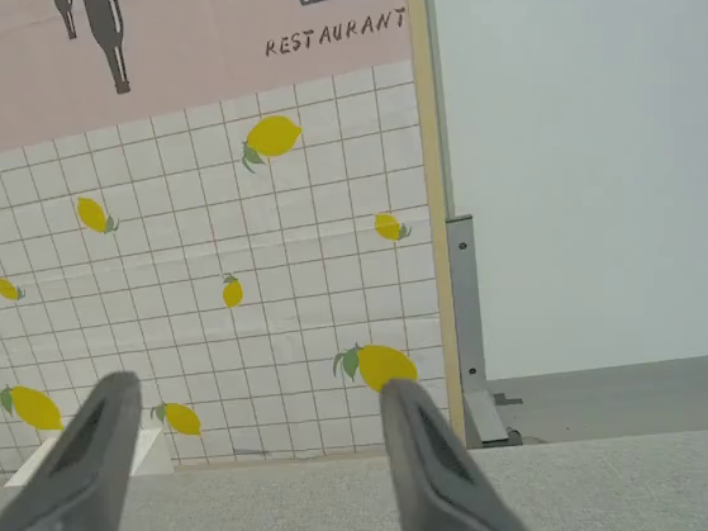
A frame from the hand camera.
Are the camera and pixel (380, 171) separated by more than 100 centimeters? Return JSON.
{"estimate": false}
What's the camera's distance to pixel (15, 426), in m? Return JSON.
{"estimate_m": 0.979}
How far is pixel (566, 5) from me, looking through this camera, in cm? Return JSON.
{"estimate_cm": 97.0}
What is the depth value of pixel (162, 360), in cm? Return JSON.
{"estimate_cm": 93.5}
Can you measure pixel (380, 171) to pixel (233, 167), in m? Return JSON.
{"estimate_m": 0.195}
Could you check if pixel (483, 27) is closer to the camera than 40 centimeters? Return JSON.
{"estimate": false}
